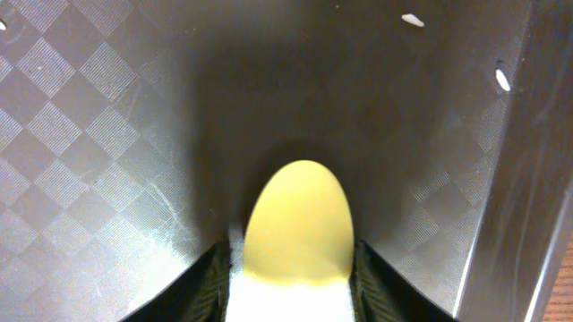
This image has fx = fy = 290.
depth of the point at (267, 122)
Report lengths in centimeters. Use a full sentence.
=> The depth of the point at (267, 122) is 8.8 centimeters.
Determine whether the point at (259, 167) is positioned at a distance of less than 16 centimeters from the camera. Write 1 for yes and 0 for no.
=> 1
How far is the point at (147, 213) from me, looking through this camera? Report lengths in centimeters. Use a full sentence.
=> In camera coordinates, the point at (147, 213) has a depth of 9.5 centimeters.
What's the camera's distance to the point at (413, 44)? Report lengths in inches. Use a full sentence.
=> The point at (413, 44) appears at a camera distance of 3.3 inches.
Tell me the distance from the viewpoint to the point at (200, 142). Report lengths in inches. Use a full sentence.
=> Along the camera's viewing axis, the point at (200, 142) is 3.5 inches out.
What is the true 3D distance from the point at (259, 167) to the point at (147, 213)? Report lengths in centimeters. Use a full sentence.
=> As the crow flies, the point at (259, 167) to the point at (147, 213) is 4.0 centimeters.
